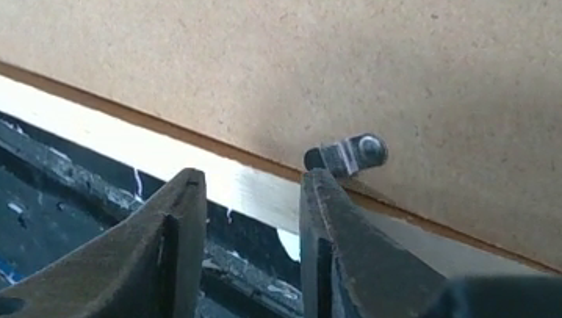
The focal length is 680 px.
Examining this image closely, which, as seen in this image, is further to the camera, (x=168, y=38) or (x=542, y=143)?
(x=168, y=38)

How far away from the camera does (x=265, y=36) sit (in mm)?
155

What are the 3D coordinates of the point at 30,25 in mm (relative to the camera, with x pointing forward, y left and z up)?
(222, 83, 44)

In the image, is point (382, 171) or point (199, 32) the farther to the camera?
point (199, 32)

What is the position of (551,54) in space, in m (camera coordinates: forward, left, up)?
(0.112, -0.045, 0.018)

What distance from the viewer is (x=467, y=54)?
4.81 inches

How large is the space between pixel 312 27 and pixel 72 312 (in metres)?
0.09

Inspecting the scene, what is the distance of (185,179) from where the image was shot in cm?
13.7

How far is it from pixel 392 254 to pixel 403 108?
49 mm

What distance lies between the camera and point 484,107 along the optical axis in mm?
124

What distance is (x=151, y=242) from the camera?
100mm

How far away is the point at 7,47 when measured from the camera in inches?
9.37

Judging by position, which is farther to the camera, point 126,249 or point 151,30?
point 151,30

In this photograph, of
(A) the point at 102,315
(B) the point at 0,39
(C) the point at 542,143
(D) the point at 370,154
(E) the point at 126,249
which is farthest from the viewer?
(B) the point at 0,39

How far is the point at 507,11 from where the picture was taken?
114 mm

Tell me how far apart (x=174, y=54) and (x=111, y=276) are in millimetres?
102

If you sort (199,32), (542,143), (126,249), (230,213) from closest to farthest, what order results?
(126,249)
(542,143)
(199,32)
(230,213)

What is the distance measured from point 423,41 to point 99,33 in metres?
0.11

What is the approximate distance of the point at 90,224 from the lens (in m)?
0.28

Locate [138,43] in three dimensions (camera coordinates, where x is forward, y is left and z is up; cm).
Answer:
(18.8, 4.0, 3.2)

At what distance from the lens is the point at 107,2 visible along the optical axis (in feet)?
0.62

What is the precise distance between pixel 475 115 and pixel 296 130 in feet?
0.15
